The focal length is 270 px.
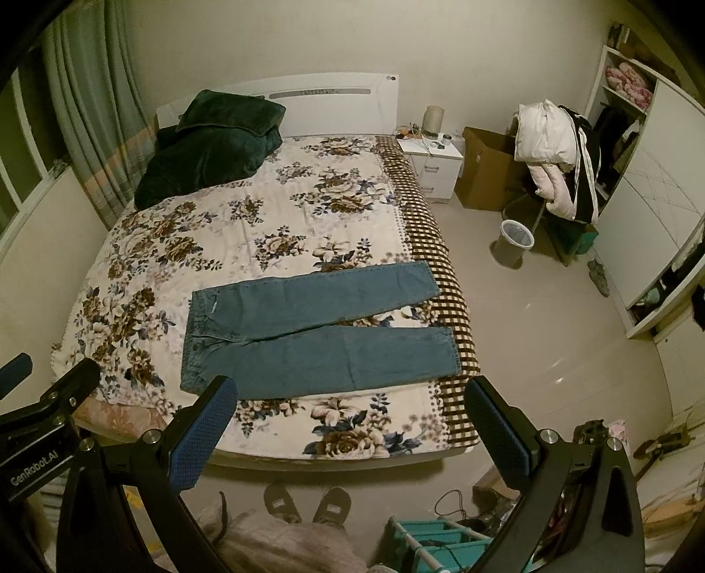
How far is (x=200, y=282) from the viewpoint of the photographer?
36.95 inches

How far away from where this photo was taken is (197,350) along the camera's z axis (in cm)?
78.5

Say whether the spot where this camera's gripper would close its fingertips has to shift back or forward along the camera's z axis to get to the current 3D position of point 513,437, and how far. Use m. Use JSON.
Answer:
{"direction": "back", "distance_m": 0.051}

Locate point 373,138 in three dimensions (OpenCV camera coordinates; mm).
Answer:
(193, -1105, 1637)

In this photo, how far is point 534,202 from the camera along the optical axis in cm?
162.4

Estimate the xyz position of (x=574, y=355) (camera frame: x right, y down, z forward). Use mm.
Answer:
(1486, 371, 1261)

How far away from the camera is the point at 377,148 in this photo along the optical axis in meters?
1.544

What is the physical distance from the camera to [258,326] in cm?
83.6

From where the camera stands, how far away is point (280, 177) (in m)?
1.335

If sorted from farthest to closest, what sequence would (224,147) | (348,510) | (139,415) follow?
(224,147), (348,510), (139,415)

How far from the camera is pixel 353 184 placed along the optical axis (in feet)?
4.211

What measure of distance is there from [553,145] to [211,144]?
2068 millimetres

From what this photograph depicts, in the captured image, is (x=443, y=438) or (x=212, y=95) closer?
(x=443, y=438)

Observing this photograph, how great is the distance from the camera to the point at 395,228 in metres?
1.091

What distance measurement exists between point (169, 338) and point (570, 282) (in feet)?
8.275

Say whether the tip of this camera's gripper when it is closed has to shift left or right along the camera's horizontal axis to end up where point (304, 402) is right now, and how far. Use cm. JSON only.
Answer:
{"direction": "left", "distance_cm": 12.1}

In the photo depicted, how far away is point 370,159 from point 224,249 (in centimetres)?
98.6

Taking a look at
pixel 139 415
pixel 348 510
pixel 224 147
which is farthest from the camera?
pixel 224 147

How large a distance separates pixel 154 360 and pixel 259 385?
16.35 inches

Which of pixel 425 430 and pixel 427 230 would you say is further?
pixel 427 230

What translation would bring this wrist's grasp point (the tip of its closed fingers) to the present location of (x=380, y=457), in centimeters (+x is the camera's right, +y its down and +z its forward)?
(9.4, 40.3, 52.2)

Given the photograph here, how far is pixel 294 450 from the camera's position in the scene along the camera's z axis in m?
0.661

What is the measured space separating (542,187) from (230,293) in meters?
1.799

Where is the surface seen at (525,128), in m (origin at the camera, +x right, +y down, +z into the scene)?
(1.182, -1.115, 1.232)

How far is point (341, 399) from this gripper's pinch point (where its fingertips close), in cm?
66.5

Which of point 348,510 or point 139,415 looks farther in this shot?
point 348,510

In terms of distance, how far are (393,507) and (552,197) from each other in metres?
1.901
